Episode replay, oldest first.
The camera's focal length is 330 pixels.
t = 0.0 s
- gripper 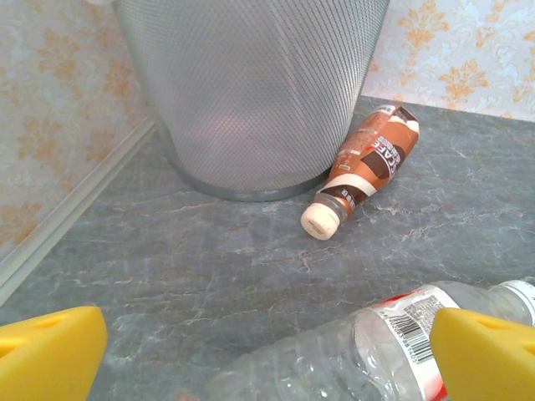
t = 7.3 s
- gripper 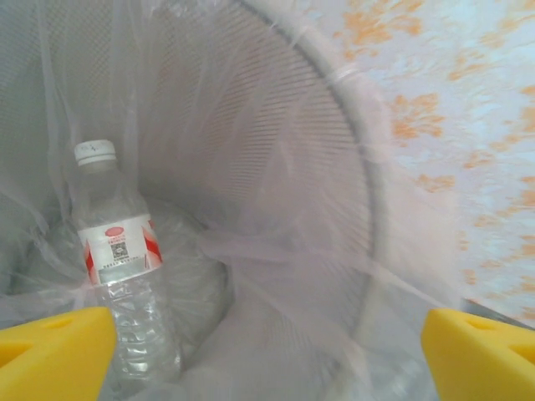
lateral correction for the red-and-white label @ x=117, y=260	123 mm to the left
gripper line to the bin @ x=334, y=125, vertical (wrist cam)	31 mm up
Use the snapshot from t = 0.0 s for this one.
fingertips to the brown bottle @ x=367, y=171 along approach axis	216 mm
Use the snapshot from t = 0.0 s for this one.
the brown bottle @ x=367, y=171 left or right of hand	Right
